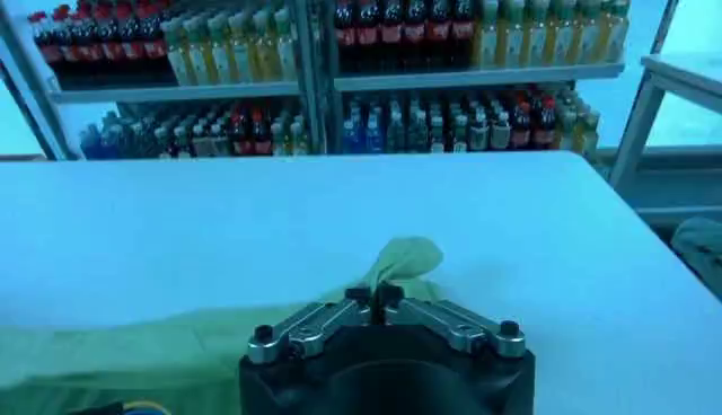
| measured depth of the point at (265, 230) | 423 mm |
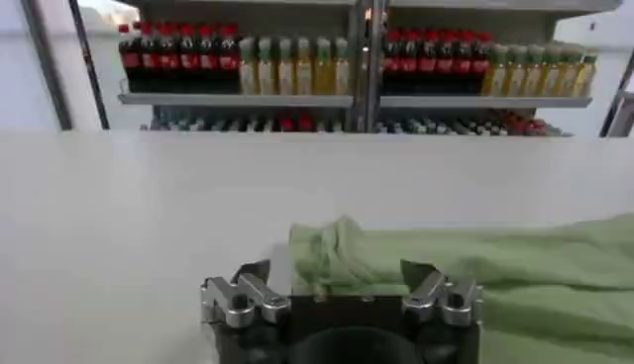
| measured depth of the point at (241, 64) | 1226 mm |
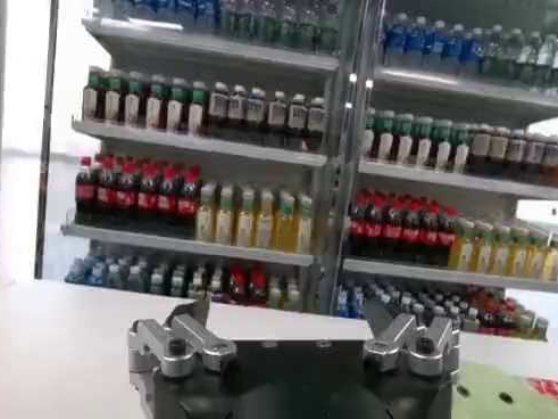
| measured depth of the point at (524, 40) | 1469 mm |
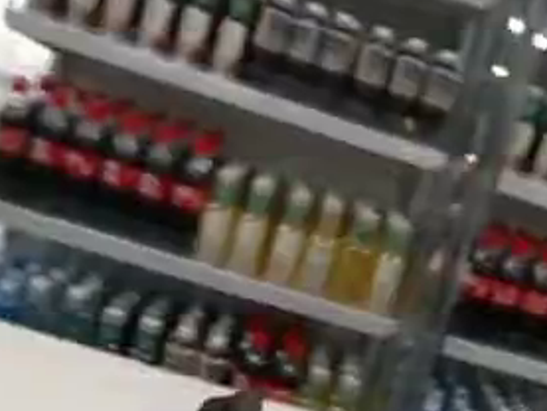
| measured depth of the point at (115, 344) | 1353 mm |
